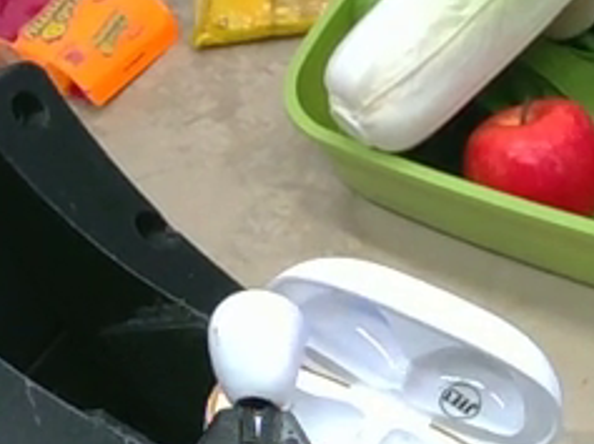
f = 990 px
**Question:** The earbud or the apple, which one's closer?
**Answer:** the earbud

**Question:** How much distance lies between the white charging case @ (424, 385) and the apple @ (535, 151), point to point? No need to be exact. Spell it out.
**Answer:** thirty-eight centimetres

